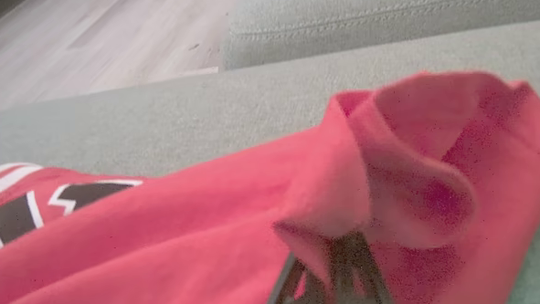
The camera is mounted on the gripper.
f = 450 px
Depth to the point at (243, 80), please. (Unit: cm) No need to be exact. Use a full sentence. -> The camera sees the point at (243, 80) at a depth of 29 cm.
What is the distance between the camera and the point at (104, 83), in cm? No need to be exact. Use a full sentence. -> The estimated depth of the point at (104, 83) from the camera is 139 cm.
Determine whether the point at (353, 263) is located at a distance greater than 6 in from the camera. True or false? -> false
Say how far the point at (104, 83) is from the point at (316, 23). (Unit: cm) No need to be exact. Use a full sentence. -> The estimated distance from the point at (316, 23) to the point at (104, 83) is 109 cm.
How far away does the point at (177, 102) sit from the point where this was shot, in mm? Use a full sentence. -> From where the picture was taken, the point at (177, 102) is about 284 mm away.
